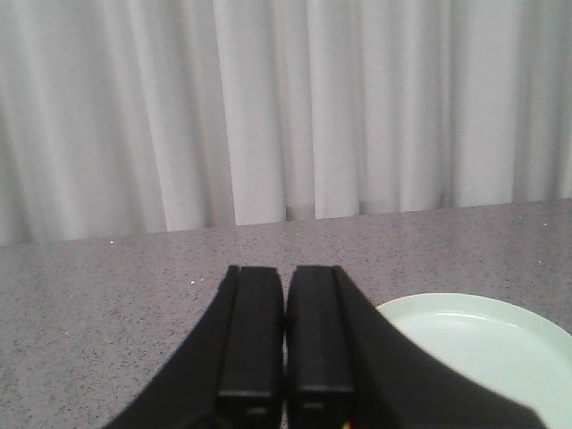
(1) Tell me if the point at [78, 198] is beyond 70 in from the camera. True or false?
Solution: False
(2) Please tell me the depth of the point at [27, 52] as seen from the camera. I need it in inches. Tell me briefly.
Solution: The depth is 25.8 in.
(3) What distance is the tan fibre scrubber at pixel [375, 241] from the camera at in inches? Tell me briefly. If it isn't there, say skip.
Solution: skip
